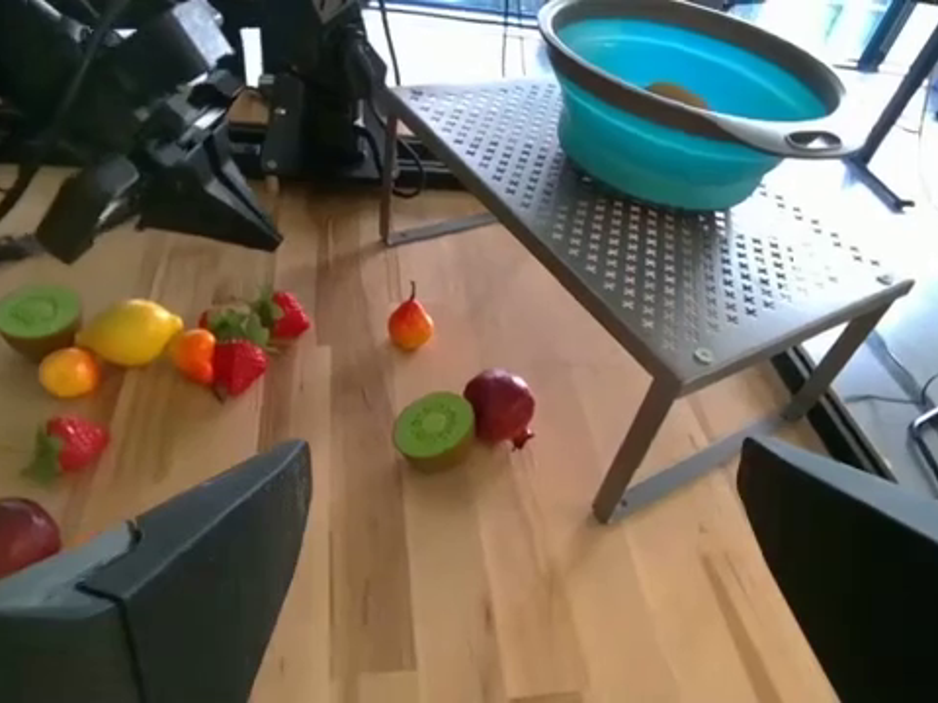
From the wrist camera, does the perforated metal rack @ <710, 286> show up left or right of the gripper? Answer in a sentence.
With the gripper as reference, the perforated metal rack @ <710, 286> sits to the right.
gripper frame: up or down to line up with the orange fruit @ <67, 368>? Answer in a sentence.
In the gripper frame, pointing straight at the orange fruit @ <67, 368> requires the gripper to move down.
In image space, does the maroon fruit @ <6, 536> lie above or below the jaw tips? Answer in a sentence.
The maroon fruit @ <6, 536> appears below the jaw tips in the image.
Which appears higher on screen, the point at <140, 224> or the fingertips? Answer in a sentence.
In the picture, the point at <140, 224> appears higher than the fingertips.
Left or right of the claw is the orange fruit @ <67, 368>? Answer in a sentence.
Relative to my fingers, the orange fruit @ <67, 368> is on my left.
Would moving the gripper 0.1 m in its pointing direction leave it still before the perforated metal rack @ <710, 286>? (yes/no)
yes
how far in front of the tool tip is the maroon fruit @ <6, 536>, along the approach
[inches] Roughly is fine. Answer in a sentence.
Along where the gripper points, the separation between its tips and the maroon fruit @ <6, 536> is 6 in.
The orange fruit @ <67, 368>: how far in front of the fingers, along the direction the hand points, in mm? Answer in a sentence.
The axial distance from the jaws to the orange fruit @ <67, 368> is 252 mm.
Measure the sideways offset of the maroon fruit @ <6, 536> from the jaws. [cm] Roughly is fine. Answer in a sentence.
I need to move sideways to line up with the maroon fruit @ <6, 536>, and the move is 23 cm to the left.
